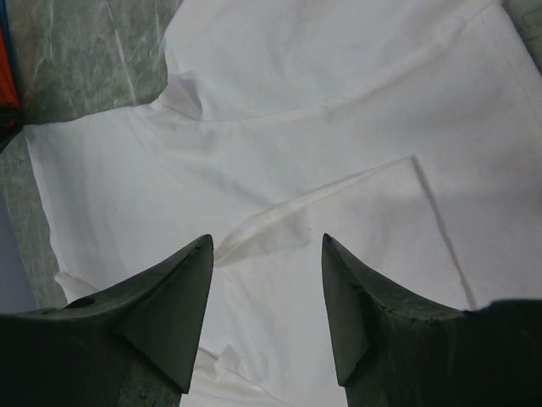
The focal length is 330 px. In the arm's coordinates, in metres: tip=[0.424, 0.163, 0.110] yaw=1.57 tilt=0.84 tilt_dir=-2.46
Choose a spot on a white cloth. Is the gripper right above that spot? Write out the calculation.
White cloth: pixel (290, 97)
Where the gripper would land: (351, 200)
Error right in the picture ≈ -0.048 m
Error up in the picture ≈ 0.067 m
Picture right, in the arm's axes = (cos(yaw), sin(yaw)) = (cos(1.57), sin(1.57)) = (0.001, 1.000)
Picture up, in the arm's axes = (-sin(yaw), cos(yaw)) = (-1.000, 0.001)
Move = error right × picture right + error up × picture up = -0.048 × (0.001, 1.000) + 0.067 × (-1.000, 0.001) = (-0.067, -0.048) m
Goal = tip + move = (0.424, 0.163) + (-0.067, -0.048) = (0.357, 0.115) m
Distance to move = √((-0.067)² + (-0.048)²) = 0.082 m
Lined up (within 0.02 m)? 0.082 ≥ 0.02, so no
